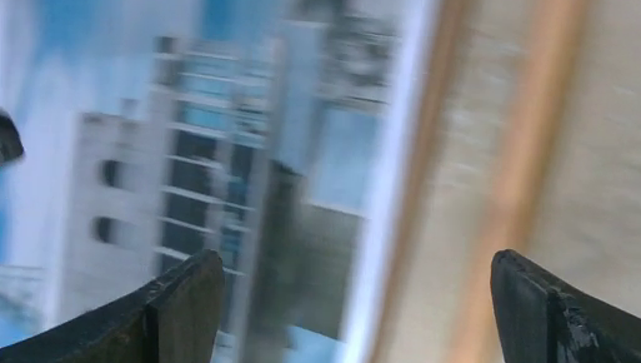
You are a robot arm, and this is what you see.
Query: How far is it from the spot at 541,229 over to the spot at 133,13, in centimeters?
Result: 25.6
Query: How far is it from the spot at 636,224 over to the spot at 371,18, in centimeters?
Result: 15.0
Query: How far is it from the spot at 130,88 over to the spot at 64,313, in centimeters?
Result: 15.3
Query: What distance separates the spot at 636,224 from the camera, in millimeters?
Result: 215
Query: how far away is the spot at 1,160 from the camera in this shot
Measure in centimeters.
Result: 20.5
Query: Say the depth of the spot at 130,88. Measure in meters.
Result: 0.329
